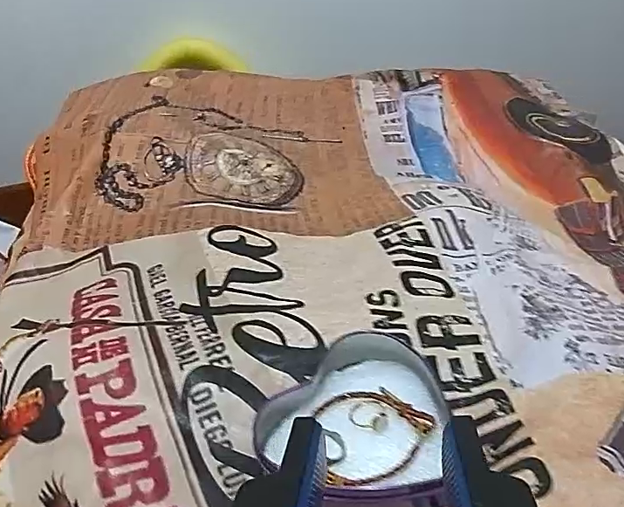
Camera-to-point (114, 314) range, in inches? 14.3 inches, roughly.
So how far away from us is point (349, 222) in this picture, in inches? Depth: 19.7 inches.
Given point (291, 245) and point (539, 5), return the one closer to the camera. Point (291, 245) is closest.
